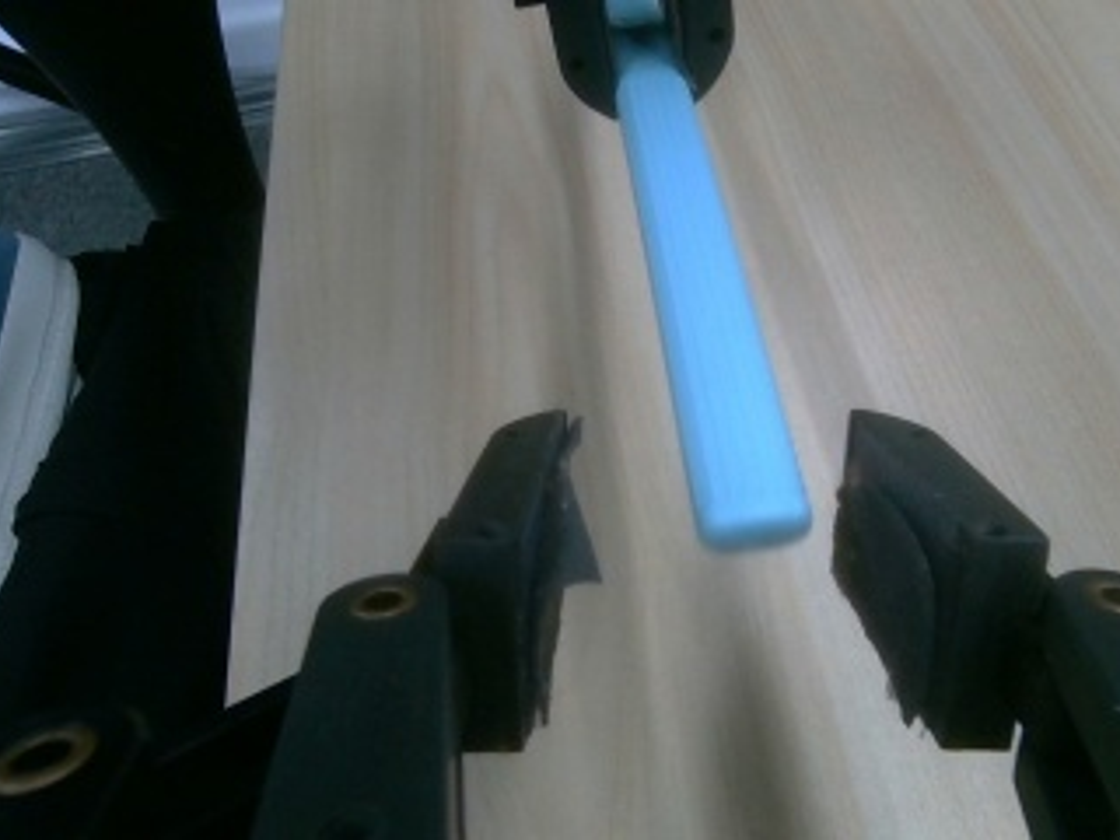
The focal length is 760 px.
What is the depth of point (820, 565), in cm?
15.0
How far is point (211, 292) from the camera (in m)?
0.251
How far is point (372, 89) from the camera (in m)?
0.229
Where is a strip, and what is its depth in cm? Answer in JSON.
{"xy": [722, 369], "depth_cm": 9.5}
